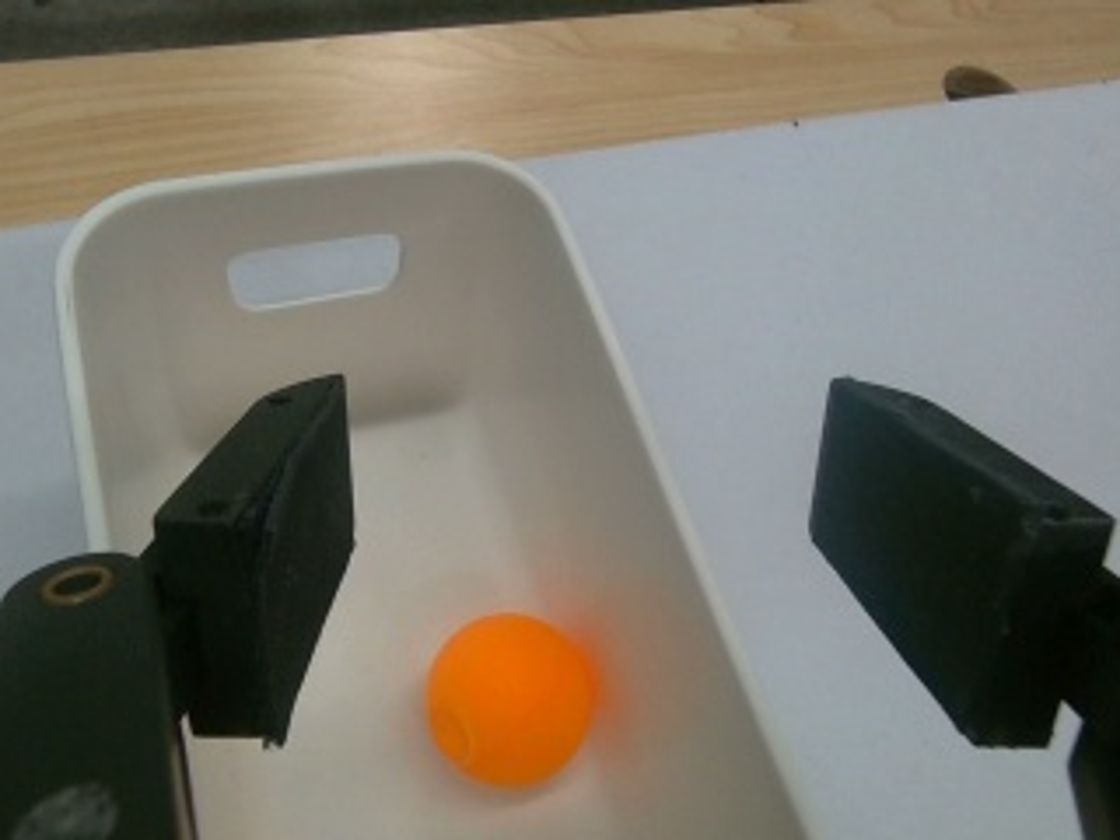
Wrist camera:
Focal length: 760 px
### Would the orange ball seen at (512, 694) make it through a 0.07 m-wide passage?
Yes

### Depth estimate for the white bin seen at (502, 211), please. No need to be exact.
Approx. 0.17 m

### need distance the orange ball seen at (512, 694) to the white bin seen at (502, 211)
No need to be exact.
Approx. 0.11 m

